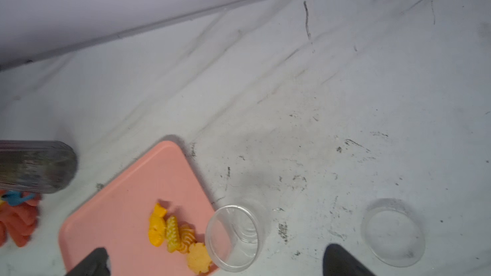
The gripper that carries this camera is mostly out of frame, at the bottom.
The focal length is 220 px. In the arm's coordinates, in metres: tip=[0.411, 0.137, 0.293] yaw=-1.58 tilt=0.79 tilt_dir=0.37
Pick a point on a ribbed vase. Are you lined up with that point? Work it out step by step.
Ribbed vase: pixel (6, 165)
Where the gripper would land if it went straight down: (277, 211)
Offset right in the image ≈ -0.420 m
Offset up in the image ≈ 0.062 m
Image right, in the arm's axes = (cos(yaw), sin(yaw)) = (cos(-1.58), sin(-1.58)) = (-0.009, -1.000)
Image up, in the arm's axes = (-sin(yaw), cos(yaw)) = (1.000, -0.009)
Move = offset right × image right + offset up × image up = -0.420 × (-0.009, -1.000) + 0.062 × (1.000, -0.009) = (0.066, 0.419) m
New position = tip + move = (0.411, 0.137) + (0.066, 0.419) = (0.477, 0.556) m
Distance to move = √(0.066² + 0.419²) = 0.424 m
Lined up (within 0.02 m)? 0.424 ≥ 0.02, so no
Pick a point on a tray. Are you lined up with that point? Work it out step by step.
Tray: pixel (113, 229)
Where the gripper would land if it went straight down: (277, 211)
Offset right in the image ≈ -0.300 m
Offset up in the image ≈ -0.039 m
Image right, in the arm's axes = (cos(yaw), sin(yaw)) = (cos(-1.58), sin(-1.58)) = (-0.009, -1.000)
Image up, in the arm's axes = (-sin(yaw), cos(yaw)) = (1.000, -0.009)
Move = offset right × image right + offset up × image up = -0.300 × (-0.009, -1.000) + (-0.039) × (1.000, -0.009) = (-0.036, 0.300) m
New position = tip + move = (0.411, 0.137) + (-0.036, 0.300) = (0.375, 0.437) m
Distance to move = √((-0.036)² + 0.300²) = 0.302 m
Lined up (within 0.02 m)? 0.302 ≥ 0.02, so no
